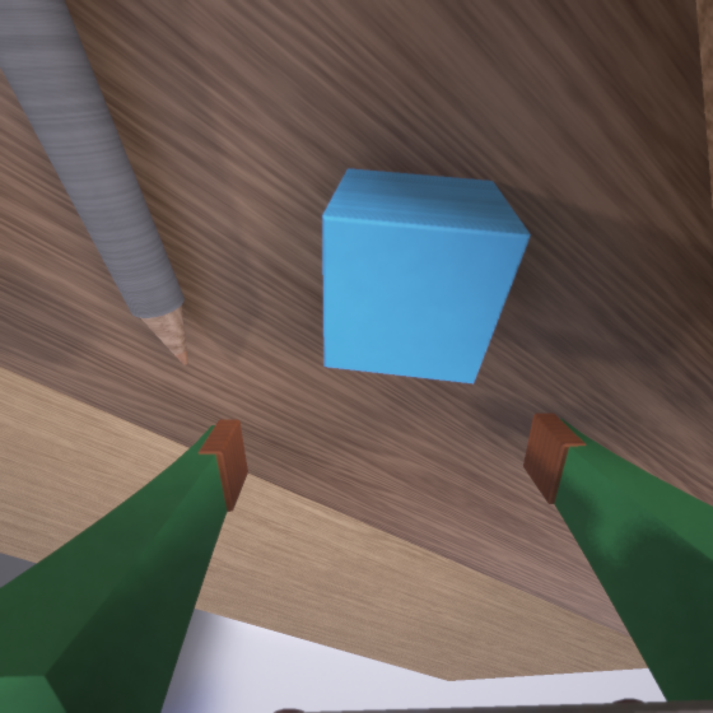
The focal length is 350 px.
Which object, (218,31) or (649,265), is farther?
(649,265)

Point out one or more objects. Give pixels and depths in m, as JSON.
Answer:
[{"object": "block", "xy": [415, 273], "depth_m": 0.072}, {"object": "marker", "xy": [89, 158], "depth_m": 0.088}]

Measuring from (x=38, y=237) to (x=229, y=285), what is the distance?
0.067m

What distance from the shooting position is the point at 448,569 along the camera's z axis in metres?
2.212

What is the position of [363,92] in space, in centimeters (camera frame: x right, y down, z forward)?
(0.2, -6.5, 8.6)

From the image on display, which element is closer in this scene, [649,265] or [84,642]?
[84,642]

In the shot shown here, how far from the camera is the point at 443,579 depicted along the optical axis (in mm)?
2333

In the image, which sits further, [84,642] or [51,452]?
[51,452]

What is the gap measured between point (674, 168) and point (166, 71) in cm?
13.0

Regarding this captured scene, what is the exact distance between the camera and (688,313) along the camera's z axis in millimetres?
114

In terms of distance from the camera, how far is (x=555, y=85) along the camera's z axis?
8.1cm

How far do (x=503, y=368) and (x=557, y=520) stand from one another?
0.130 m

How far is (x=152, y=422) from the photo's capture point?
187 mm

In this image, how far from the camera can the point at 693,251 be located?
101mm

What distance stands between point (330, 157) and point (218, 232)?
4.4 centimetres

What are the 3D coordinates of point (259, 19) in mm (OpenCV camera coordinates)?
(-22, -76, 79)

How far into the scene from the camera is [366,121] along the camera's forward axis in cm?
9.0

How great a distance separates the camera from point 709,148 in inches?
3.34
